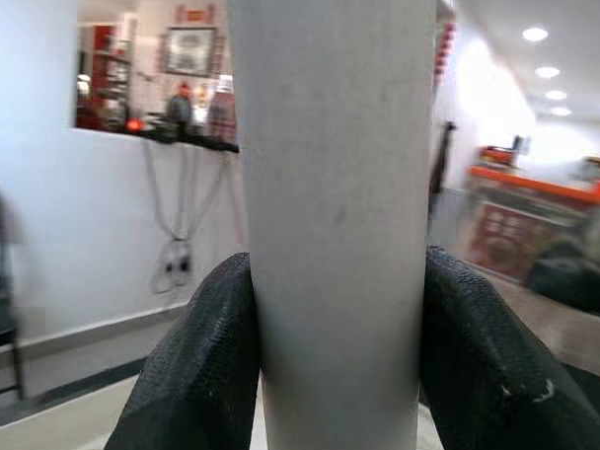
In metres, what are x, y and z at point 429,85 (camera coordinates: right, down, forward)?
(0.022, -0.024, 0.069)

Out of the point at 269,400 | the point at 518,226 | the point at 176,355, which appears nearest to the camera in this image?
the point at 176,355

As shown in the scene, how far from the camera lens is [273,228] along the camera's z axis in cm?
7.1

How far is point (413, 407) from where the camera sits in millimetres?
85

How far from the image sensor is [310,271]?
2.73 inches

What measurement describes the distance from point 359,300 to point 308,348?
1.4 cm

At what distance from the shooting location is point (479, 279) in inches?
2.90

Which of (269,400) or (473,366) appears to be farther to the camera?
(269,400)

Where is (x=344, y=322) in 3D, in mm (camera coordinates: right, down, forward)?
(8, 17, 71)

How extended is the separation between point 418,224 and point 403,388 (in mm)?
33

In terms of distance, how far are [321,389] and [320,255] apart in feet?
0.088

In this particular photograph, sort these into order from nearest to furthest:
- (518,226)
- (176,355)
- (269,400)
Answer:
(176,355) → (269,400) → (518,226)

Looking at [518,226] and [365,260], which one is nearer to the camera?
[365,260]

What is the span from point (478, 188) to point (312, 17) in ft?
3.776

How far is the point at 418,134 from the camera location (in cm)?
6.8

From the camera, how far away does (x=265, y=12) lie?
64 mm

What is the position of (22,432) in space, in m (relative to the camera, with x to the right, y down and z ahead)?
(-0.181, 0.135, 0.263)

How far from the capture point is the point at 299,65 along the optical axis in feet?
0.206

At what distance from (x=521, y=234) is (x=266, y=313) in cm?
111.6

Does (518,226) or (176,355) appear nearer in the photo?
(176,355)

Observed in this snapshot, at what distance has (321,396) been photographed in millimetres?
76

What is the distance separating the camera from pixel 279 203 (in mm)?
69
